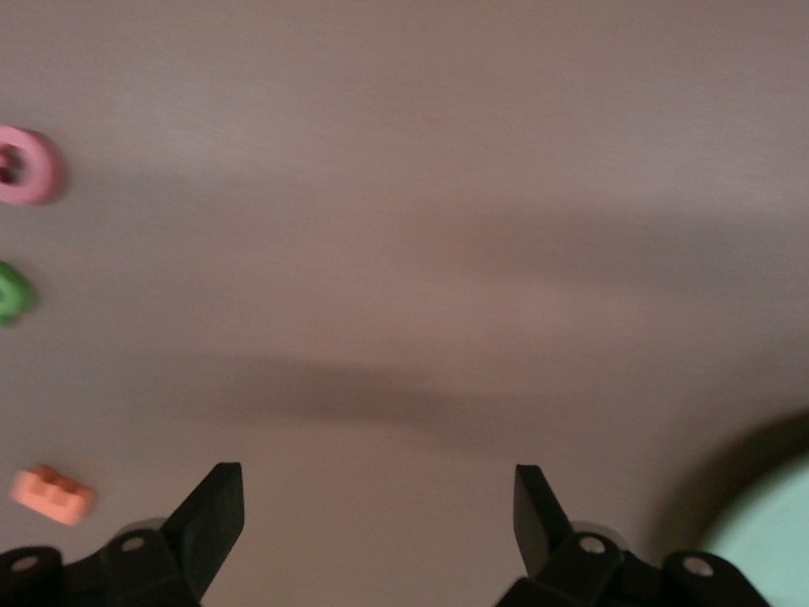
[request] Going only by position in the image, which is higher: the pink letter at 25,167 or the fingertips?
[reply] The pink letter at 25,167.
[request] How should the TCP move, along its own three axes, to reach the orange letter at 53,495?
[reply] Left: 17.4 cm, down: 4.2 cm, forward: 8.4 cm.
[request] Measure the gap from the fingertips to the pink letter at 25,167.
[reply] About 21.1 cm.
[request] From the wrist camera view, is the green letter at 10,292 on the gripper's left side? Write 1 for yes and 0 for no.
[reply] 1
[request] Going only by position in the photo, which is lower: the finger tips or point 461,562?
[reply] Point 461,562.
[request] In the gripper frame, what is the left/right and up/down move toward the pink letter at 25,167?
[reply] Left: 16.2 cm, up: 12.0 cm.
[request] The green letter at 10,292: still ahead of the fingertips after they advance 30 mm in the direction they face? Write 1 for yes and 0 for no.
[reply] 1
